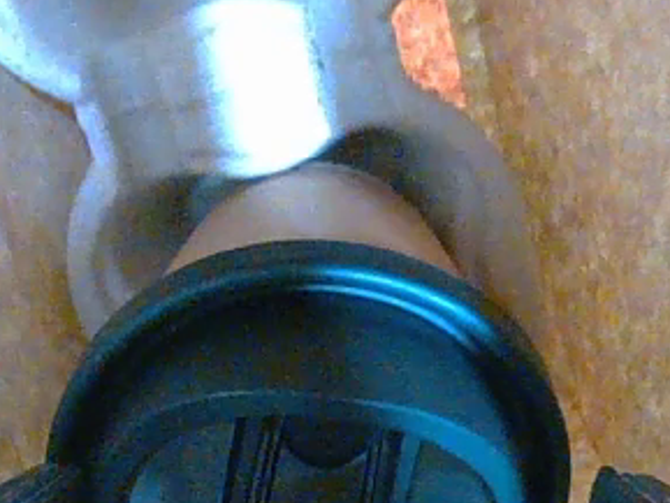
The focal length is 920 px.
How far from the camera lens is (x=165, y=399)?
12.2 cm

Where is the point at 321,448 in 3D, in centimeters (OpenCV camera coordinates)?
(-0.2, 2.9, 13.3)

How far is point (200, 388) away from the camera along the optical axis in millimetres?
121

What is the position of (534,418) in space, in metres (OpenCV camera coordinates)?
(0.030, 0.025, 0.134)

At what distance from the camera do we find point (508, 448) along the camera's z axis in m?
0.125

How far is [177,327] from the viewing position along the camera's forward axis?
0.436 ft

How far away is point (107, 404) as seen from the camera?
0.135 metres

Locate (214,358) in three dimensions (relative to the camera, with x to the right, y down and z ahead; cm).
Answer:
(-1.7, 1.5, 12.5)

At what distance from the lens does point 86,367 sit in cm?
13.4

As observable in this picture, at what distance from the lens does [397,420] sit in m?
0.118

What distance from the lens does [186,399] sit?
0.120 meters

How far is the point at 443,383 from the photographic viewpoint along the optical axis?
12.4cm
